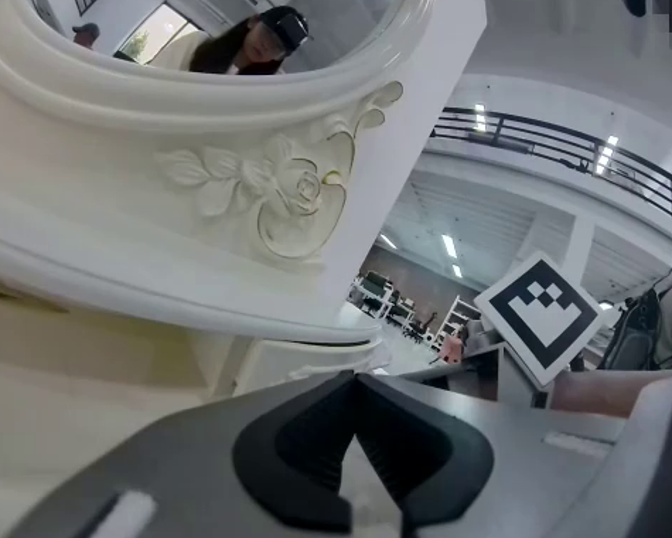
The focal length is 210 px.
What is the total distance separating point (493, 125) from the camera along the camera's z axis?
211.6 centimetres

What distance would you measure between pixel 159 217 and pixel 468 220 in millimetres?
3718

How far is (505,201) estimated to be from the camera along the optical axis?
198.6 centimetres

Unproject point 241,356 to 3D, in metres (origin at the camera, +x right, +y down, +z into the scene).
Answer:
(-0.073, 0.067, 0.152)

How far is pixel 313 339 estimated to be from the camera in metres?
0.147

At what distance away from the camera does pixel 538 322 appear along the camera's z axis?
90mm

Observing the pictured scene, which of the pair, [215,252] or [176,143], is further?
[215,252]

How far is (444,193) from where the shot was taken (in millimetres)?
2768

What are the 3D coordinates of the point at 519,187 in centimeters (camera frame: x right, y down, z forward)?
(187.8, -85.4, 168.8)

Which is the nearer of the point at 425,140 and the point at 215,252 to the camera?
the point at 215,252

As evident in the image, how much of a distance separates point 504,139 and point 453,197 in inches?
41.18

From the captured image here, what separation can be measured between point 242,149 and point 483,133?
3.316 meters

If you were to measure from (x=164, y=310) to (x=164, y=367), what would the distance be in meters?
0.113

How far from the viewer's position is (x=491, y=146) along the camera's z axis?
6.804ft

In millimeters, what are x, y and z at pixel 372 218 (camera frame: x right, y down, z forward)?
(75, -105, 433)

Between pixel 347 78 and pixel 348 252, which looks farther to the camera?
pixel 348 252

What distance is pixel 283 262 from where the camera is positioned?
0.271 metres

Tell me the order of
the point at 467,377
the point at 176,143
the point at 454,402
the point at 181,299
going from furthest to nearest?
the point at 176,143 → the point at 467,377 → the point at 181,299 → the point at 454,402

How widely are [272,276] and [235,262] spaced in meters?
0.045

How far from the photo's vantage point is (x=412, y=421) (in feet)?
0.210

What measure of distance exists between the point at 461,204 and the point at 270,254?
10.740 feet

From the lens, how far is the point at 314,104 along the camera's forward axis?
19.5 cm

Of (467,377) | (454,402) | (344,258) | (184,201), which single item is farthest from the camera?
(344,258)
